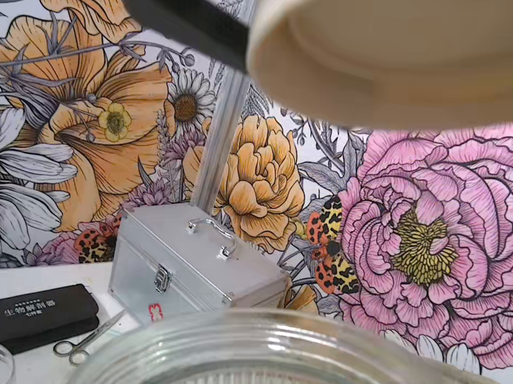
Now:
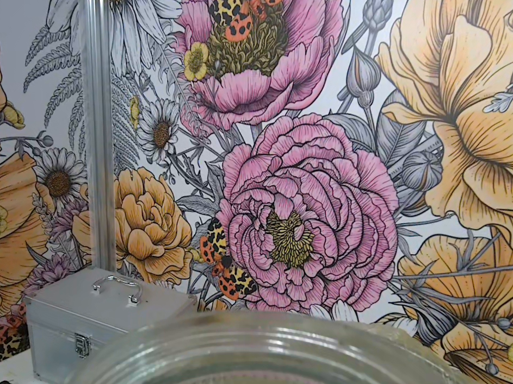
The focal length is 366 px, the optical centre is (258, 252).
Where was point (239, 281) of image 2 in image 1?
[340, 274]
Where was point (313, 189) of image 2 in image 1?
[478, 200]
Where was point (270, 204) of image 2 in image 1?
[412, 201]
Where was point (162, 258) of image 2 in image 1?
[262, 220]
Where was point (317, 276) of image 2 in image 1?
[444, 305]
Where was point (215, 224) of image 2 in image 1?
[334, 202]
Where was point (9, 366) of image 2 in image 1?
[89, 271]
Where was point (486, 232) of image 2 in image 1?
out of view
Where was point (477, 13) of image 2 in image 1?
out of view
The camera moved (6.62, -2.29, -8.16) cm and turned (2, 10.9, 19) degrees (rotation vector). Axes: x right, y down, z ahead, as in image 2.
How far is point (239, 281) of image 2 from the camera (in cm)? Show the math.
Match in image 1: (340, 274)
Lens distortion: small
With the camera's turn undone = (340, 274) rotated by (-2, -10.9, -19) degrees = (275, 270)
Disparity in x = 275 - 239 = 36 px
Pixels from centre = 275 - 258 = 17 px
Depth = (focal length * move right - pixels from centre * move ahead) / disparity = (366 * 6.62 - 17 * (-8.16)) / 36 = (2422.92 - (-138.72)) / 36 = 2561.64 / 36 = 71.2 cm
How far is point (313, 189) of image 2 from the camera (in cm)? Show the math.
Match in image 1: (478, 200)
Lens distortion: small
With the camera's turn undone = (478, 200) rotated by (-2, -10.9, -19) degrees = (369, 165)
Disparity in x = 369 - 313 = 56 px
Pixels from centre = 369 - 258 = 111 px
Depth = (focal length * move right - pixels from centre * move ahead) / disparity = (366 * 6.62 - 111 * (-8.16)) / 56 = (2422.92 - (-905.76)) / 56 = 3328.68 / 56 = 59.4 cm
